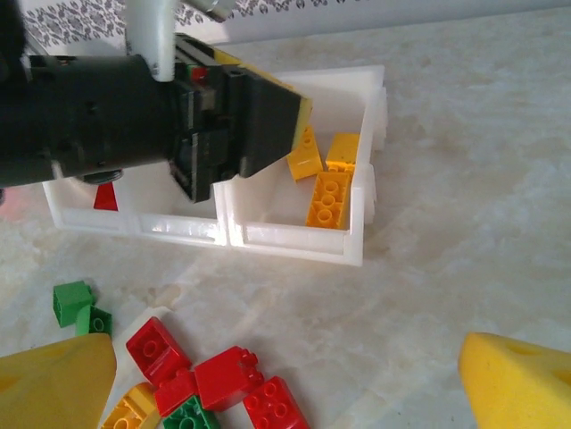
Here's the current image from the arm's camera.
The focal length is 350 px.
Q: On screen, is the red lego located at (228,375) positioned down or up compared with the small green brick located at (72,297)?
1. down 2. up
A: 1. down
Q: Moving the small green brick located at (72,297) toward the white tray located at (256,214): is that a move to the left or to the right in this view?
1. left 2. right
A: 2. right
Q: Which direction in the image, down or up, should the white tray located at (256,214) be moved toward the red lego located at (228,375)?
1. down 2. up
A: 1. down
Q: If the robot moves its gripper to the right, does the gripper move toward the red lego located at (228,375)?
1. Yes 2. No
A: 2. No
